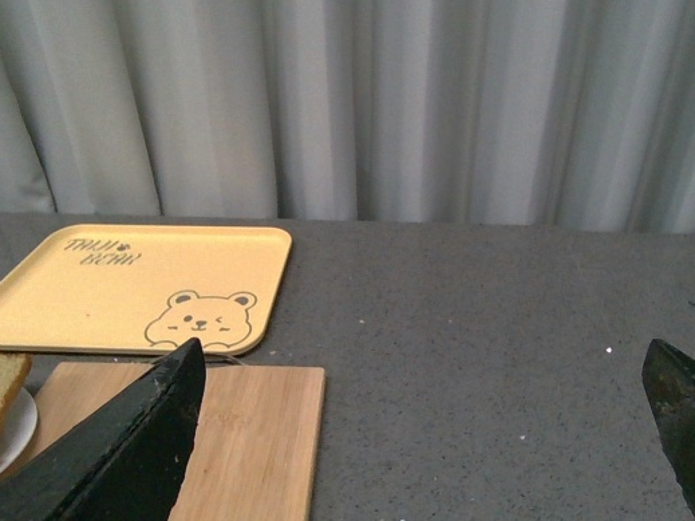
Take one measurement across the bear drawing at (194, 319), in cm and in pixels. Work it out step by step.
Physical size ≈ 9.8 cm
Opposite edges: (156, 318), (248, 321)
Size in pixels = √((248 − 156)² + (321 − 318)²) = 92 px
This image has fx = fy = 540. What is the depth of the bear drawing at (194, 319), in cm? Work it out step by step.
Distance = focal length × physical size ÷ size in pixels = 540 × 9.8 ÷ 92 = 57.5 cm
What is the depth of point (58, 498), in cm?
6.2
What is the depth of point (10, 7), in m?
0.62
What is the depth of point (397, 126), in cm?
68.7
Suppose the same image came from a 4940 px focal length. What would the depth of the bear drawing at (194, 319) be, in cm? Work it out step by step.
Distance = focal length × physical size ÷ size in pixels = 4940 × 9.8 ÷ 92 = 526.2 cm
